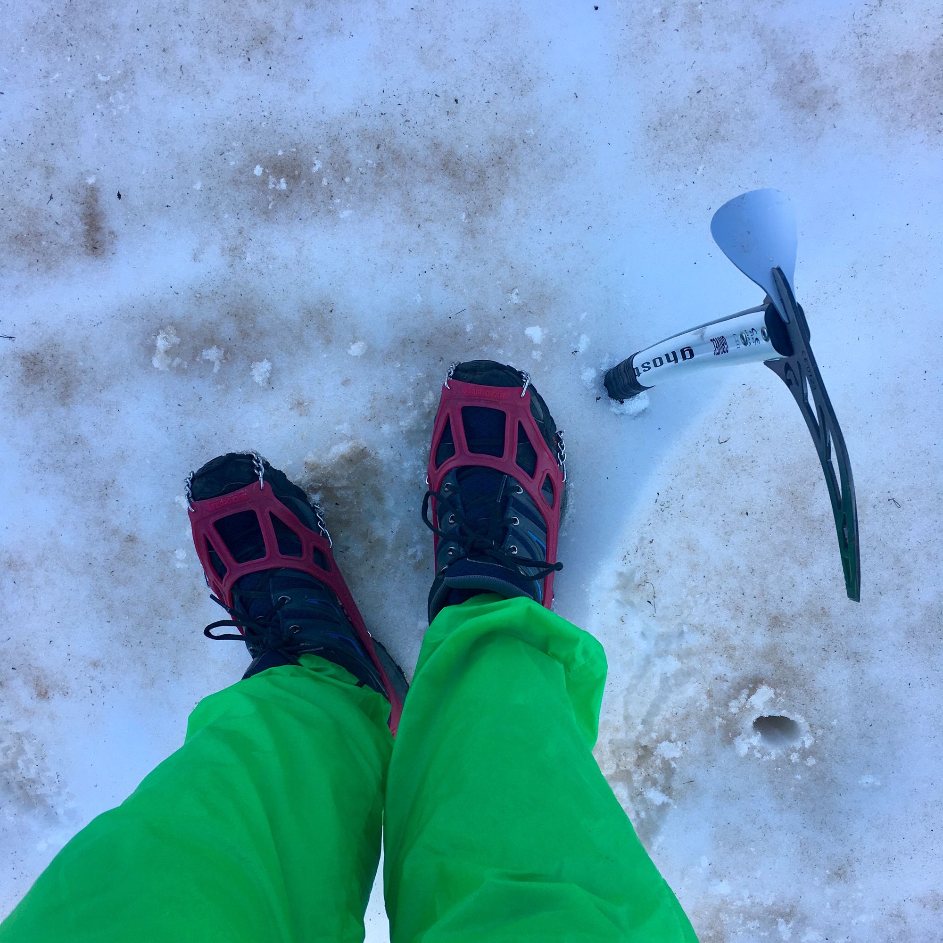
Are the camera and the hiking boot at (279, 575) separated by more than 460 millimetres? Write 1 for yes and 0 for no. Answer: 1
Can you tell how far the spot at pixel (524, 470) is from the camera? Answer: approx. 620 millimetres
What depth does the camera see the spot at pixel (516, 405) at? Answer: approx. 616 millimetres
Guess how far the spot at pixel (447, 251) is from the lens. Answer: approx. 642 millimetres
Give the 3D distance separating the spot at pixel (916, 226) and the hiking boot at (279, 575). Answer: approx. 631 millimetres
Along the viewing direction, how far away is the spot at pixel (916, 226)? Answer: approx. 634 millimetres
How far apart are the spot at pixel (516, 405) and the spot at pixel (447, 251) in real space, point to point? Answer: approx. 153 millimetres
